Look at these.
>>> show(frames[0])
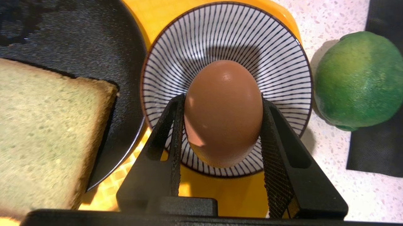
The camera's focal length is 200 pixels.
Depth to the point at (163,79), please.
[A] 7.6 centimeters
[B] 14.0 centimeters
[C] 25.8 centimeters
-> B
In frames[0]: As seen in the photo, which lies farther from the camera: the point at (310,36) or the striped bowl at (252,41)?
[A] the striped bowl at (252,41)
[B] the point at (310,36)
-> B
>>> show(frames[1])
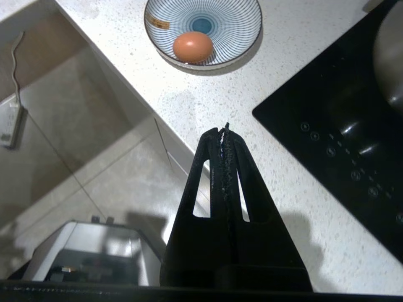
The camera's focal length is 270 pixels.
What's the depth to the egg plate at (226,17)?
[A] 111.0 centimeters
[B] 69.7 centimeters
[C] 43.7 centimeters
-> C
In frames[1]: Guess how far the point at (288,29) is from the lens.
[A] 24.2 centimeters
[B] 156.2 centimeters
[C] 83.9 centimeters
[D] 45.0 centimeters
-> D
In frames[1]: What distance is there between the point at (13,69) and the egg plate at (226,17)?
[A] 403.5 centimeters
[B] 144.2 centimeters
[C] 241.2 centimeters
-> B
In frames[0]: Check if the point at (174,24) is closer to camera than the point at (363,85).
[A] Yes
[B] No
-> A
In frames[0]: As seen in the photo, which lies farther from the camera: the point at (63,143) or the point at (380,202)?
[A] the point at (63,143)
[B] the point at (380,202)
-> B
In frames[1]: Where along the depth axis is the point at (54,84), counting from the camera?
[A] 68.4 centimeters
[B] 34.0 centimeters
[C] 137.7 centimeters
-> C
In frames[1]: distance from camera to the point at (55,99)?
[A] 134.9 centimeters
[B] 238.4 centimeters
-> A
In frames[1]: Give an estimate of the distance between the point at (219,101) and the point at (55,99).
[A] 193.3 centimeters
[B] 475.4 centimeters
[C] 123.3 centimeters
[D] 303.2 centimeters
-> C
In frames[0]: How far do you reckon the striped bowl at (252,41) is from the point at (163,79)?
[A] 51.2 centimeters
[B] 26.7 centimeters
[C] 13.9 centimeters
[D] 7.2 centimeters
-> D
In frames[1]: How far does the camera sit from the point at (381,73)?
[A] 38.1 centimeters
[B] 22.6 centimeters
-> A
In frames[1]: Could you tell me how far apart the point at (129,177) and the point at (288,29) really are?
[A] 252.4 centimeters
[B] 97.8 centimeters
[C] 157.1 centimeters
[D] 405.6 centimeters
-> B
